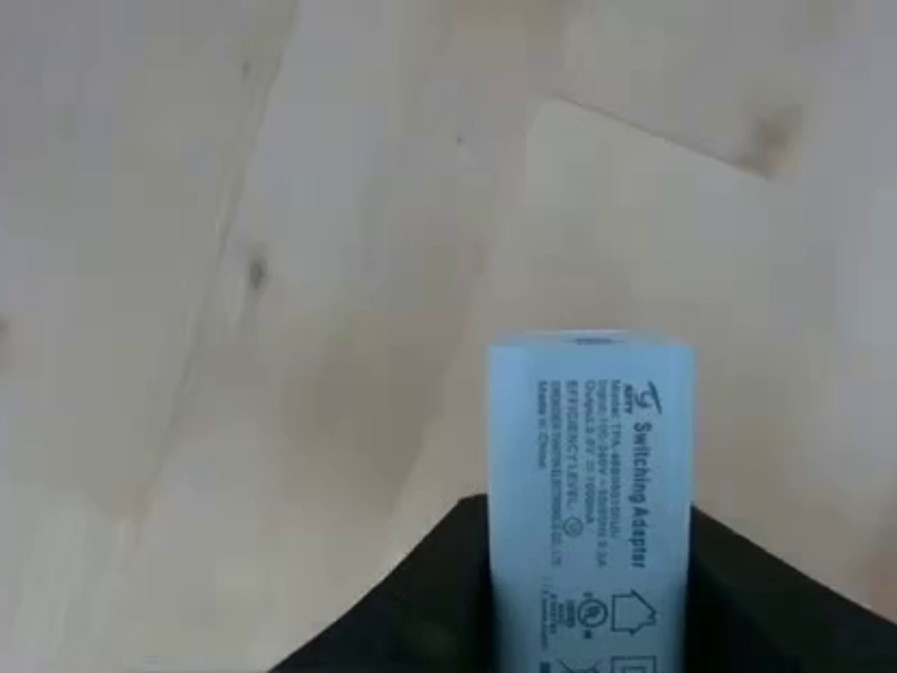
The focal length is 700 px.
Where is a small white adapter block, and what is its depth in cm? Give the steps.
Position in the image: (589, 529)
Edge pixels: (490, 555), (688, 555)
Apparent span = 688 - 490 = 198 px
Actual span ≈ 2.3 cm
Depth = focal length · actual span / apparent span = 700 · 2.3 / 198 = 8.1 cm
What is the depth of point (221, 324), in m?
0.133
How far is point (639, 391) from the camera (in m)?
0.077
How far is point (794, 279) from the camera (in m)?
0.132
